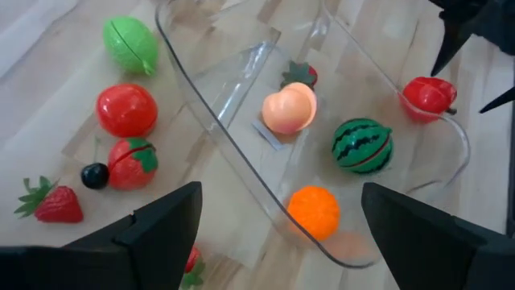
To put the watermelon at the orange seen at (314, 213), which way in the frame must it move? Pick up or down.
(A) down
(B) up
-> (A)
From the watermelon, is the gripper toward the right or left edge of the image?
(A) left
(B) right
-> (A)
Which way should the gripper move sideways to line up with the orange seen at (314, 213), left or right?
(A) left
(B) right
-> (B)
